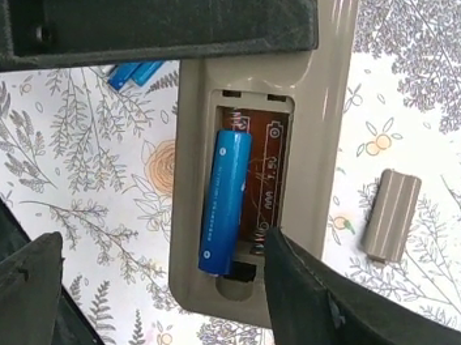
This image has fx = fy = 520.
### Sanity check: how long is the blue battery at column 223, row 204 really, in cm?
4.4 centimetres.

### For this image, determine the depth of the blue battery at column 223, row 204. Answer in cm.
15.3 centimetres.

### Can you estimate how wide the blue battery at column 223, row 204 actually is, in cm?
1.0 centimetres.

